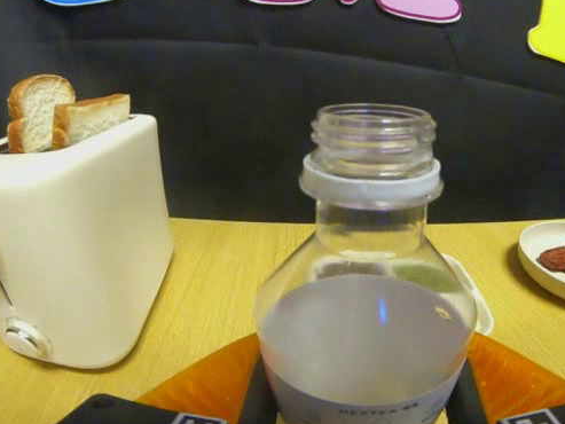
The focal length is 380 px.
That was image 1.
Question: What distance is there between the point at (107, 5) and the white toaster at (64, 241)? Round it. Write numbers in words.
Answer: Forty-five centimetres.

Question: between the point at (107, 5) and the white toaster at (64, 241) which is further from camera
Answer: The point at (107, 5).

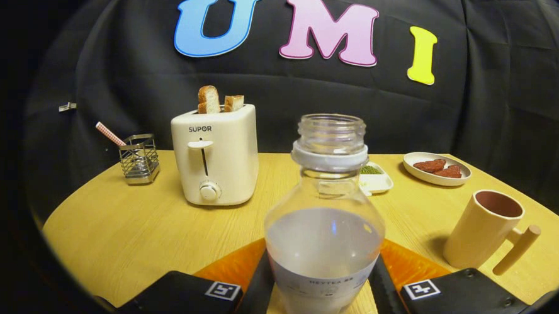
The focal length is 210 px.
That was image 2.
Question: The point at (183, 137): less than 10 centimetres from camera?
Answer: Nope.

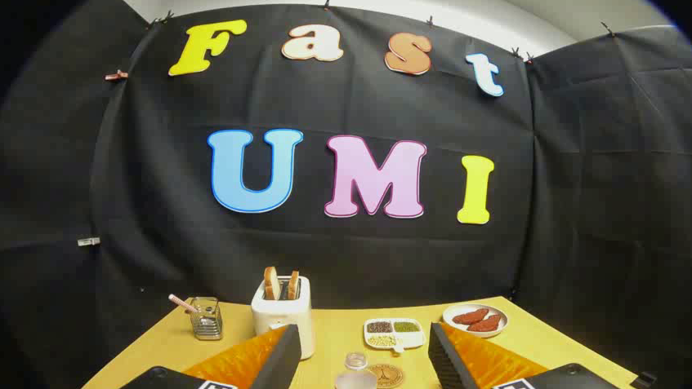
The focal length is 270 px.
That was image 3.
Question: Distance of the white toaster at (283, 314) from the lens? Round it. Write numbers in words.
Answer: Forty-five centimetres.

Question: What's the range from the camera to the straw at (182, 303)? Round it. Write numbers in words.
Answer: Forty-eight centimetres.

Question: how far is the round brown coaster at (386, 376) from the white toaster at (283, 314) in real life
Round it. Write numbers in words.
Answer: Twenty-five centimetres.

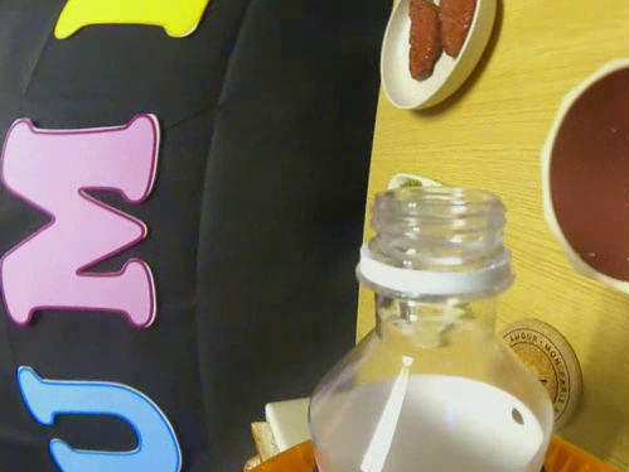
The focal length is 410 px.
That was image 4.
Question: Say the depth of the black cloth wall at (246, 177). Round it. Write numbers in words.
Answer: Sixty-four centimetres.

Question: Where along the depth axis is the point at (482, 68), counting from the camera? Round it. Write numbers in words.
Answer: Thirty-four centimetres.

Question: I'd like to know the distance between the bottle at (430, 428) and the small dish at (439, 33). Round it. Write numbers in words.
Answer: Forty-two centimetres.

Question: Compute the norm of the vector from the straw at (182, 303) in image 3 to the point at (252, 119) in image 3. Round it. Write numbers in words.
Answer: Sixty-seven centimetres.

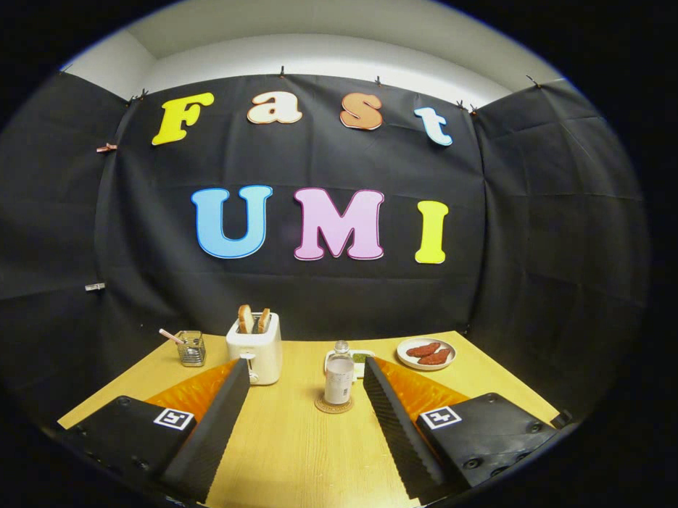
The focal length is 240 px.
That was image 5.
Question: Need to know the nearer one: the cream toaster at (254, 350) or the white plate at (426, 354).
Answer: The cream toaster.

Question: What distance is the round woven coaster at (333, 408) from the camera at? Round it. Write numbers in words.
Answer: Forty-two centimetres.

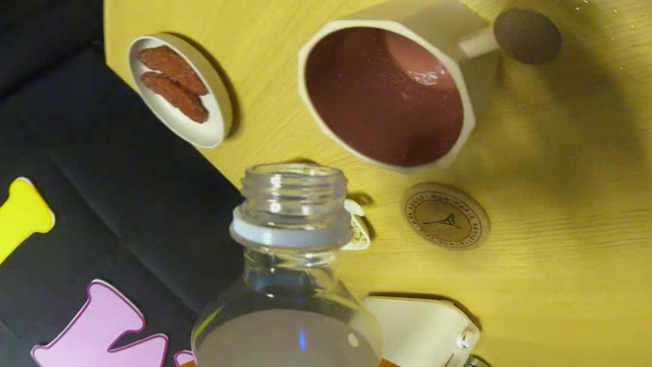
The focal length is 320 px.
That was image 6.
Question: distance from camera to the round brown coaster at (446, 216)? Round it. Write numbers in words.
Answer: Thirty-one centimetres.

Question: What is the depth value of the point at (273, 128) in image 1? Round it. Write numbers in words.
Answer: Fifty-two centimetres.

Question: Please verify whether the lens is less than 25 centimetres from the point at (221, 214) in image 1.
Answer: Nope.

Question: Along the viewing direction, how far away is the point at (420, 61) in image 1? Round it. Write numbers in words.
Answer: Fifty centimetres.

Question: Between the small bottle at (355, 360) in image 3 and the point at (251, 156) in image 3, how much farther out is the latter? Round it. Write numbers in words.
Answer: Fifty-six centimetres.

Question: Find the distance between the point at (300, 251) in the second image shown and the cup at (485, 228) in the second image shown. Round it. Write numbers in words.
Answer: Twenty-one centimetres.

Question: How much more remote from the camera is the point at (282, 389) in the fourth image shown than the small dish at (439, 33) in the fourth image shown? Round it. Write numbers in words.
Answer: Thirty centimetres.

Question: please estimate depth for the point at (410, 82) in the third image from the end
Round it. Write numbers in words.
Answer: Forty-four centimetres.

